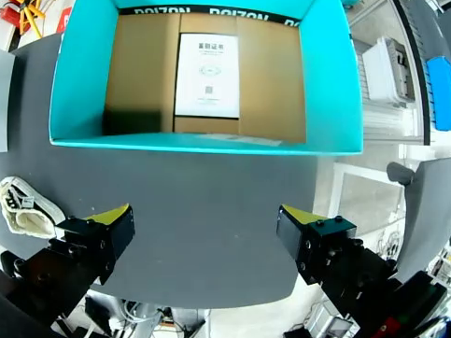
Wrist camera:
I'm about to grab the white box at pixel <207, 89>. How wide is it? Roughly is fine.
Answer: 11 centimeters
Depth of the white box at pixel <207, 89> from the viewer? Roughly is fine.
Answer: 35 centimeters
